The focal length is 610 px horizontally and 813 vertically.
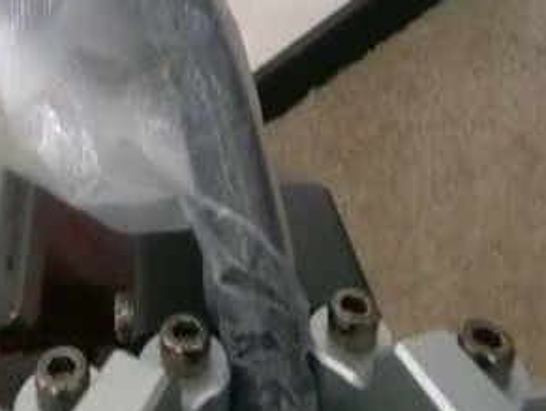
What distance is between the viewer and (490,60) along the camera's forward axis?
0.566 meters

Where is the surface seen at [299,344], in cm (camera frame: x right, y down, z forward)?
(0.3, 1.6, 9.5)

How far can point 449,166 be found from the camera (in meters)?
0.529

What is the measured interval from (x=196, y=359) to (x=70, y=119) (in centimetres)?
3.8

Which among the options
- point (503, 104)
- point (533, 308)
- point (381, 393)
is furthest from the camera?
point (503, 104)

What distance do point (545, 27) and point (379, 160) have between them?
16.3 centimetres

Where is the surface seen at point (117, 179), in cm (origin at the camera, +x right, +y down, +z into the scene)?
(-2.6, -0.3, 9.9)

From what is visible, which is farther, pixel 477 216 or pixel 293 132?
pixel 293 132

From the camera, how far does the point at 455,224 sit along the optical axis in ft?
1.650

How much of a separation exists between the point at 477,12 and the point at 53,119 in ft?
1.818

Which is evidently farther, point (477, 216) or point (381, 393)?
point (477, 216)

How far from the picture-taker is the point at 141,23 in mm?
95

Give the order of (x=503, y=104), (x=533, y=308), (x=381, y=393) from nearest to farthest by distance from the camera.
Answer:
1. (x=381, y=393)
2. (x=533, y=308)
3. (x=503, y=104)

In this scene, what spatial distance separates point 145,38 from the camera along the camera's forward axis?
9.5 centimetres

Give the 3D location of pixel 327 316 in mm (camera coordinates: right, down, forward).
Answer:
(8, 13, 98)

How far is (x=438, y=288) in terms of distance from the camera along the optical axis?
1.583 feet

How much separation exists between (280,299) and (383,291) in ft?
1.339

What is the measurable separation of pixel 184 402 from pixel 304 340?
0.020 meters

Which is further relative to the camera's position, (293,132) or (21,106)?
(293,132)

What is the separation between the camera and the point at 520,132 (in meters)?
0.525

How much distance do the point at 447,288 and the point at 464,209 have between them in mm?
55

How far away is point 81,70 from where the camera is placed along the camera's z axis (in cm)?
9.8

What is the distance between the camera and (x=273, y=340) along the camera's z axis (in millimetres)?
93
